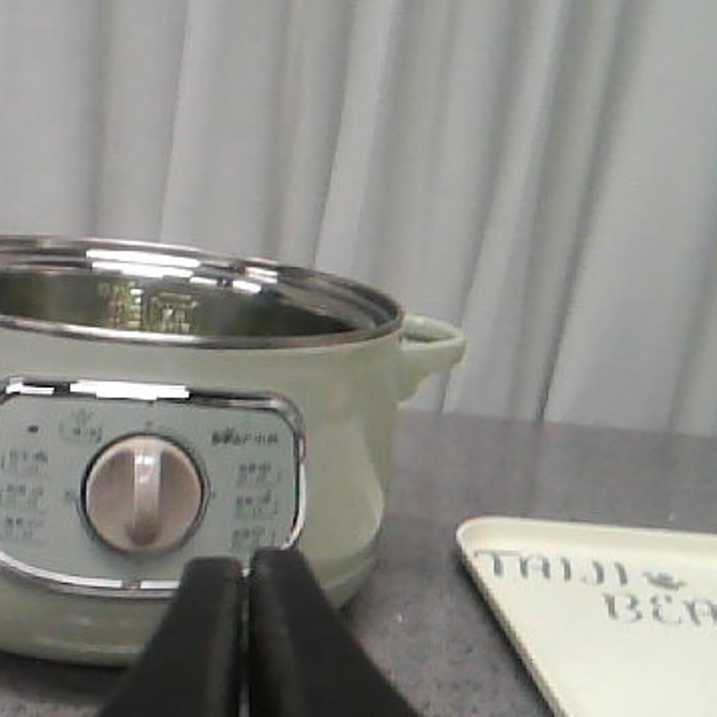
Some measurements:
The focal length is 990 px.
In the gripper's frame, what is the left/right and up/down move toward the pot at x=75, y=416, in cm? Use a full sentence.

In the gripper's frame, pointing the fingers straight at the pot at x=75, y=416 calls for a shift of 5.0 centimeters to the left and 6.4 centimeters down.

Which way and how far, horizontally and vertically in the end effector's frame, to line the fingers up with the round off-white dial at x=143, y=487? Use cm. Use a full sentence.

To line the gripper up with the round off-white dial at x=143, y=487 in its own frame, it should move 2.7 centimeters to the left and 8.2 centimeters down.

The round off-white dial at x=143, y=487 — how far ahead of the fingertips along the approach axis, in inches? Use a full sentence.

Along the tool axis, the round off-white dial at x=143, y=487 sits beyond the tool tip by 7.3 inches.

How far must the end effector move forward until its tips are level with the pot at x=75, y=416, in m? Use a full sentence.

Along where the gripper points, the separation between its tips and the pot at x=75, y=416 is 0.199 meters.

